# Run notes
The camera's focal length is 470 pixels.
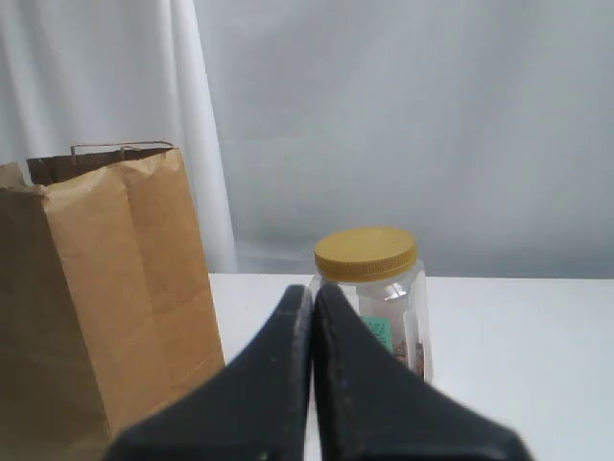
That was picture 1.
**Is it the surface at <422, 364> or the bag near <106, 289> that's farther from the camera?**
the surface at <422, 364>

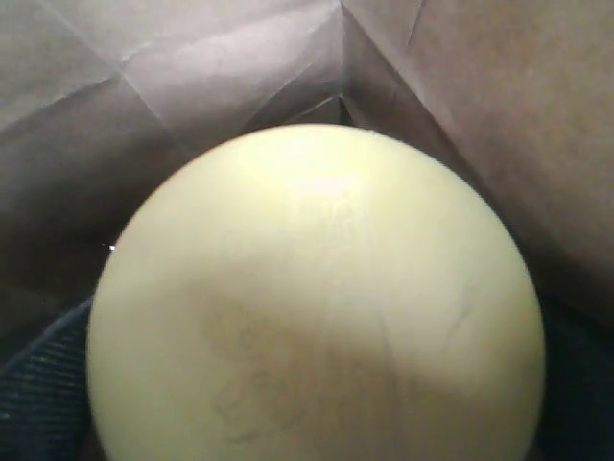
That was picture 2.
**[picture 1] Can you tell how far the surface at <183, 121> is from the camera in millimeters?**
~886 millimetres

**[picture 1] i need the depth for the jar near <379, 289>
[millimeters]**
~402 millimetres

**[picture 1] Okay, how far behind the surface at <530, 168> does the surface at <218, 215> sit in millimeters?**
~187 millimetres

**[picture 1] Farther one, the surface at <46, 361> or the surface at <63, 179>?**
the surface at <63, 179>

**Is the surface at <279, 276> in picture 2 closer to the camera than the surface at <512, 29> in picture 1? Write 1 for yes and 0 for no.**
1

